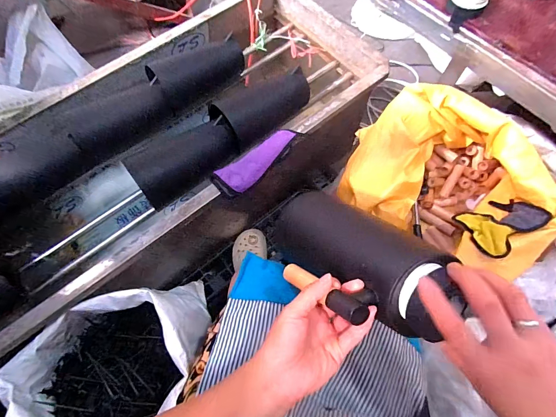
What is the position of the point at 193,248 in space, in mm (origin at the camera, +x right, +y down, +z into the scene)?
(-249, 119, 917)

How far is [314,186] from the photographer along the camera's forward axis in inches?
42.14

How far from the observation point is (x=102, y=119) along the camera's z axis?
0.849 metres

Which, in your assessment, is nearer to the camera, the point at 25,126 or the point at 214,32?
the point at 25,126

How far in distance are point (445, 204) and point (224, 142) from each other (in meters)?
0.540

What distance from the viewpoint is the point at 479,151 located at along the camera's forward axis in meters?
0.697

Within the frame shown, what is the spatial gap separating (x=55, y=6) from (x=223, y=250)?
1610 millimetres

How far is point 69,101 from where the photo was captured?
2.522 ft

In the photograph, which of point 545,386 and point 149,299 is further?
point 149,299

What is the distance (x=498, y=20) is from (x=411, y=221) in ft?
1.388

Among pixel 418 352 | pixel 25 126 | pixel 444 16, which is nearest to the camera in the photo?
pixel 418 352

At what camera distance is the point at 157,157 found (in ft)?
2.240

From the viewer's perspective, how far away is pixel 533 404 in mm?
231

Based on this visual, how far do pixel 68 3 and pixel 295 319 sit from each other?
2087 mm

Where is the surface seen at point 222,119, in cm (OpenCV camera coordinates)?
(-12.9, -20.8, 72.4)

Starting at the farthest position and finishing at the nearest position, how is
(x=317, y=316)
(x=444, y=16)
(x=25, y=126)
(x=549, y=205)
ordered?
(x=25, y=126)
(x=444, y=16)
(x=549, y=205)
(x=317, y=316)

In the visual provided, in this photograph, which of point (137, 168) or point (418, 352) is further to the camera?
point (137, 168)

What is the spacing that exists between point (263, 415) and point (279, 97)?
0.649 m

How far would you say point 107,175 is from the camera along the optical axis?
0.961 metres

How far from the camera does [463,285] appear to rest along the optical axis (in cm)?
27.0

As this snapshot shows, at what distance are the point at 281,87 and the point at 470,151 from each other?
461 mm

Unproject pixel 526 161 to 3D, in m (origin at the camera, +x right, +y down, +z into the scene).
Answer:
(0.456, -0.087, 0.570)

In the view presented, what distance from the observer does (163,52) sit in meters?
0.828
